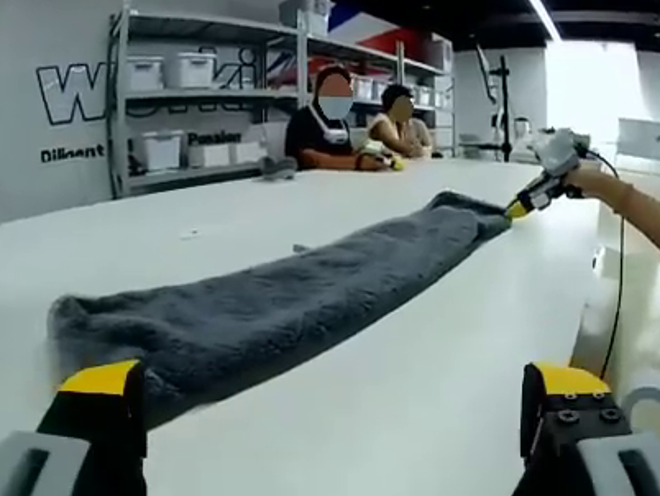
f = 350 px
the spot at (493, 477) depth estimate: 14.4 centimeters
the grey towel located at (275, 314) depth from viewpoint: 28.4 centimeters
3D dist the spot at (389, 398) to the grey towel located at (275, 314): 11.7 centimeters
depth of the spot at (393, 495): 14.5 centimeters
